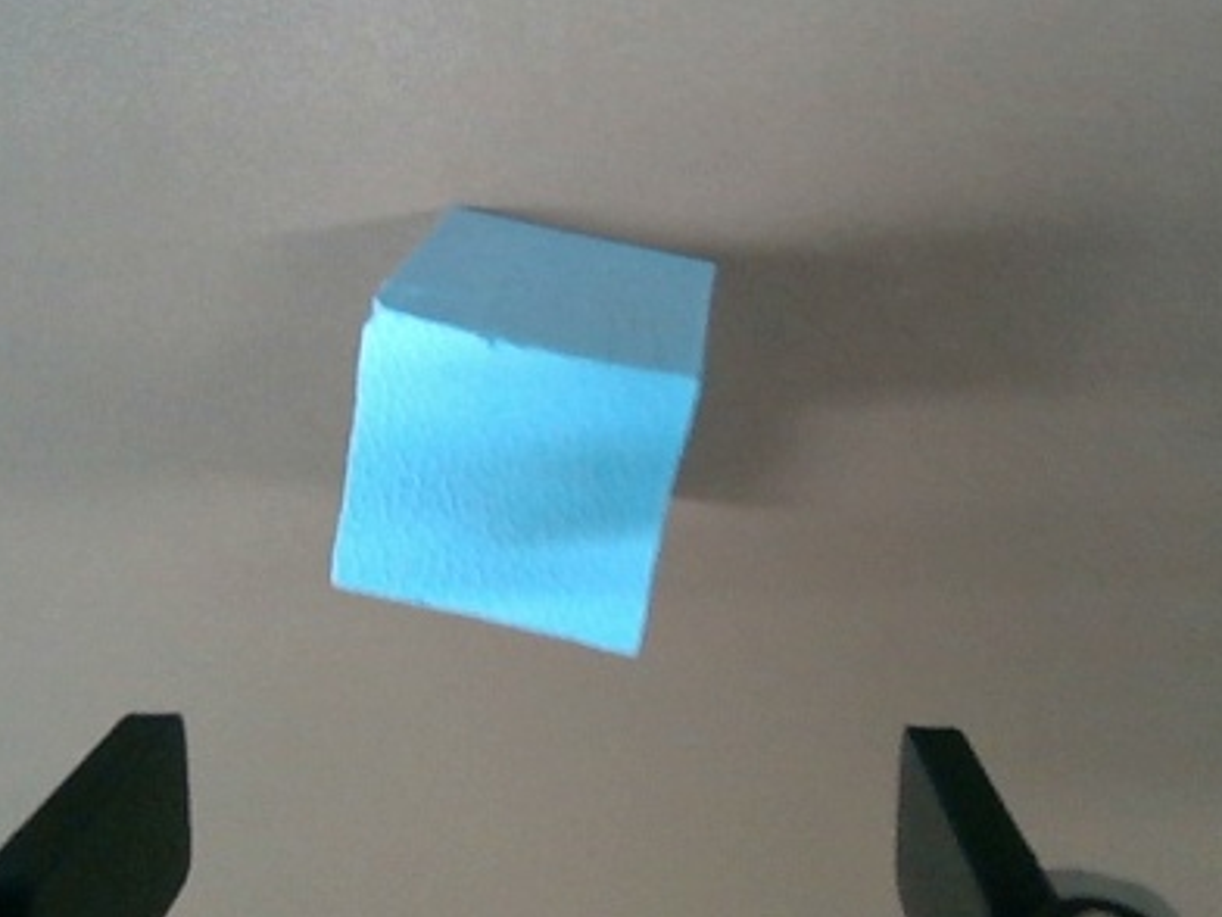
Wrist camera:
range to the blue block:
213 mm
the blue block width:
57 mm
